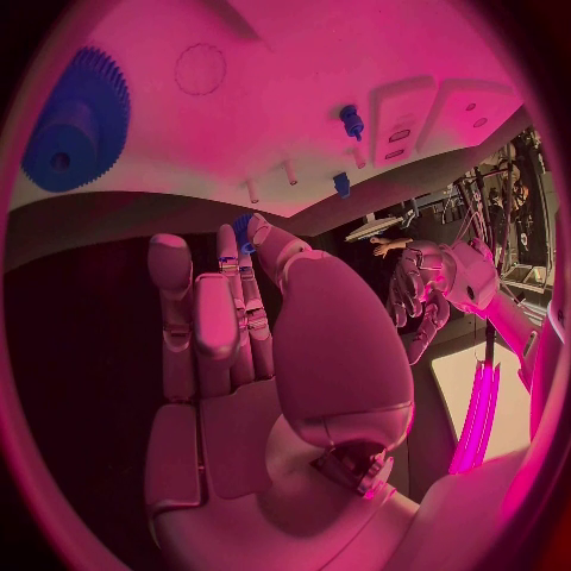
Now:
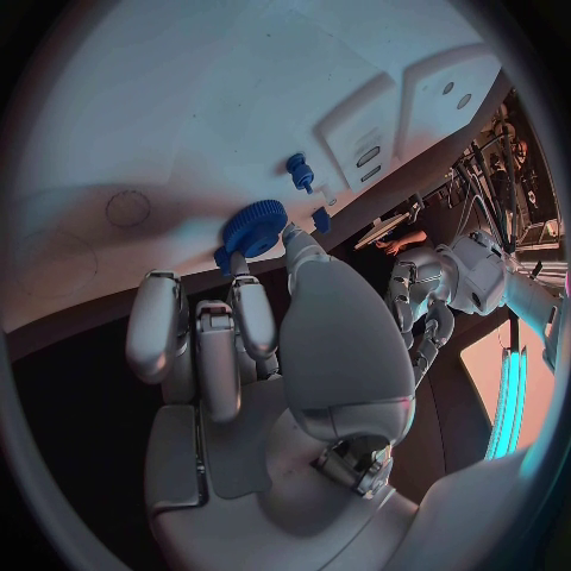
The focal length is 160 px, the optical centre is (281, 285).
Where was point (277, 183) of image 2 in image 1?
[326, 126]
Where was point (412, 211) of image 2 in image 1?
[406, 217]
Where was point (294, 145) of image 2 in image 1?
[353, 97]
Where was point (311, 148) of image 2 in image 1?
[363, 106]
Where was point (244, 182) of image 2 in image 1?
[305, 108]
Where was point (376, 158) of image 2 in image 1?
[404, 141]
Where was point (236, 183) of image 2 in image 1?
[299, 105]
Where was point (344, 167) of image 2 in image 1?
[380, 136]
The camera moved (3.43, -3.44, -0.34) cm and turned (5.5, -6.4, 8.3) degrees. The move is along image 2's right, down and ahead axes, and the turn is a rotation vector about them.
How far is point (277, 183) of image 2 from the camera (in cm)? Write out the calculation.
In image 1: (326, 126)
Lens distortion: too large to triangulate
Depth by eye ≈ 10.5 cm
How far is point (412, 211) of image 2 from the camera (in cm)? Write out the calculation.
In image 1: (406, 217)
Lens distortion: too large to triangulate
Depth by eye ≈ 99.8 cm
